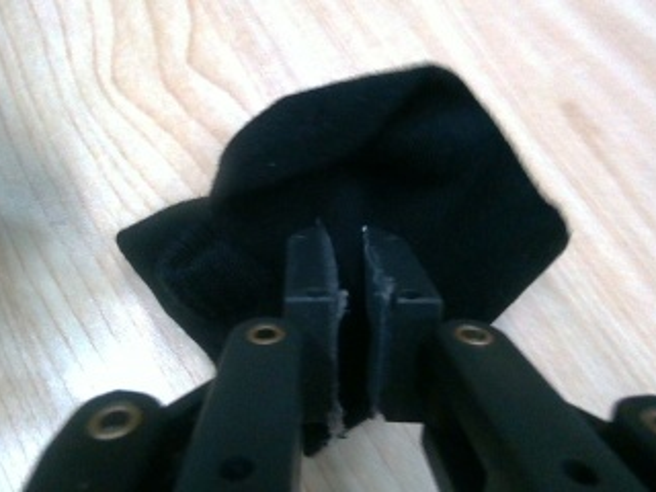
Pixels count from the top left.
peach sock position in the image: Not in the image
